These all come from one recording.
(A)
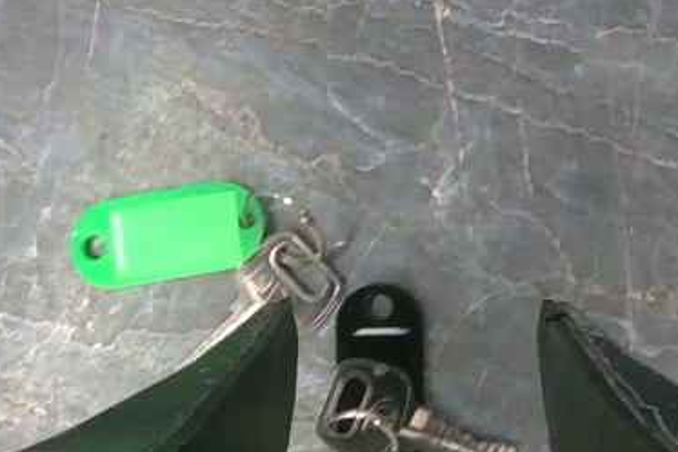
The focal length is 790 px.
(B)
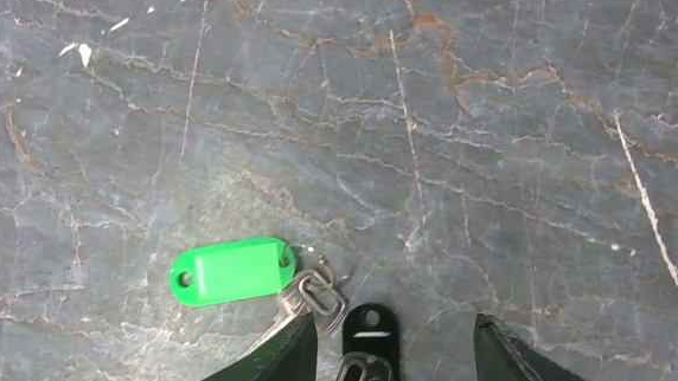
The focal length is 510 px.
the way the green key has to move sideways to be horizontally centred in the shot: right.
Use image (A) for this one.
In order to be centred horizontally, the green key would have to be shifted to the right.
